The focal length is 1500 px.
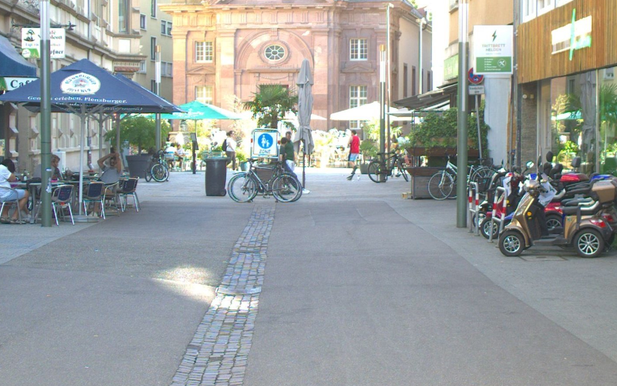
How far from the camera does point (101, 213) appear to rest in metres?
29.7

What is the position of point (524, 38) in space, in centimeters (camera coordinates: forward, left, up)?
(3118, -448, 317)

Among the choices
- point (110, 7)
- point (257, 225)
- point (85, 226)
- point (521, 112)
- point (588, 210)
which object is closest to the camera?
point (588, 210)

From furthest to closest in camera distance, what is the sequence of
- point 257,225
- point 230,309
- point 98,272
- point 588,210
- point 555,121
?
point 555,121 → point 257,225 → point 588,210 → point 98,272 → point 230,309

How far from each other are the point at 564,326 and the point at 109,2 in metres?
39.2

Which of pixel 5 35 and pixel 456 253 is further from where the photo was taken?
pixel 5 35

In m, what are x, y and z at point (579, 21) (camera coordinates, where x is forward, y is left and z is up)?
(25.86, -4.64, 2.92)

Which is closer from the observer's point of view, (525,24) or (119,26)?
(525,24)

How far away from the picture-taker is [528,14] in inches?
1278

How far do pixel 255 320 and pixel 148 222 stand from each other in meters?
14.0

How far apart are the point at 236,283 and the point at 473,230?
8581 millimetres

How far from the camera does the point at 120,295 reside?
15302 mm

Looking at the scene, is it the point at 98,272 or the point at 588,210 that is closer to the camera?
the point at 98,272

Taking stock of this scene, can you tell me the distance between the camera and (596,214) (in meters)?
19.8

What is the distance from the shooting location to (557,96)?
101ft

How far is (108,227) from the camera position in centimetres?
2616

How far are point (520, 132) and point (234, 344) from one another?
2559 cm

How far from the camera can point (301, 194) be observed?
3965 cm

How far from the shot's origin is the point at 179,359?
11.0 metres

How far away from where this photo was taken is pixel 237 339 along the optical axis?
1242 cm

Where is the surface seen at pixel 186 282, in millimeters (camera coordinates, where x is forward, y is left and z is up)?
(17077, 1385, -1013)

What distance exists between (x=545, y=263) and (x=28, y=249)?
706 cm

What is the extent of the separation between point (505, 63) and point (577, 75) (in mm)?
5261
